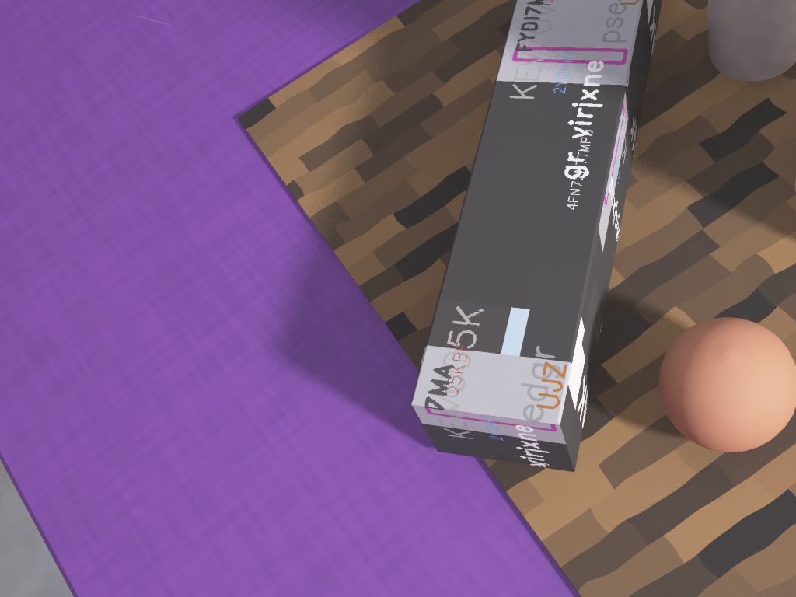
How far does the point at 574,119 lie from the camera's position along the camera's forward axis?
36.3cm

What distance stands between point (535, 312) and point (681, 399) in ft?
0.162

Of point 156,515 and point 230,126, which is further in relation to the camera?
point 230,126

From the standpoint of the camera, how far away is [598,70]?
37.0 centimetres

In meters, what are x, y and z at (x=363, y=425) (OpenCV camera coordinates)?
(-0.012, 0.043, 0.373)

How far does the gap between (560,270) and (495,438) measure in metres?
0.055

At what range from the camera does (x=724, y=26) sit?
0.382 meters

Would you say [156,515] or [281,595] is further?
[156,515]

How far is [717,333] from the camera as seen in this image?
1.030 feet

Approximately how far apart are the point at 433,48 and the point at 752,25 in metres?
0.129

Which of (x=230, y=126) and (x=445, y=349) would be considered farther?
(x=230, y=126)

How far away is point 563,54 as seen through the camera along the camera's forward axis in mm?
378

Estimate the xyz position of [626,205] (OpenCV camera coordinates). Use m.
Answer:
(0.081, -0.033, 0.388)

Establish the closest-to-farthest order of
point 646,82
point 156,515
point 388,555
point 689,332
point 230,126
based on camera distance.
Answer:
point 689,332, point 388,555, point 156,515, point 646,82, point 230,126

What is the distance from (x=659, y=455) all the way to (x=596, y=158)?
9.6 centimetres

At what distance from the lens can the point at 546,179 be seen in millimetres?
353

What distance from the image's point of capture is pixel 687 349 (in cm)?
31.6

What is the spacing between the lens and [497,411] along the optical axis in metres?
0.318

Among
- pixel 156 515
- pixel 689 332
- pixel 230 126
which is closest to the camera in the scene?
pixel 689 332

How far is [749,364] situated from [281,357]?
16.6 centimetres

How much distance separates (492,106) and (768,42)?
10.0cm

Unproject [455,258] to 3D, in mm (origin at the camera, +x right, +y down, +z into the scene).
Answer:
(18, -13, 347)

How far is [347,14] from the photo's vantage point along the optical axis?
18.61 inches
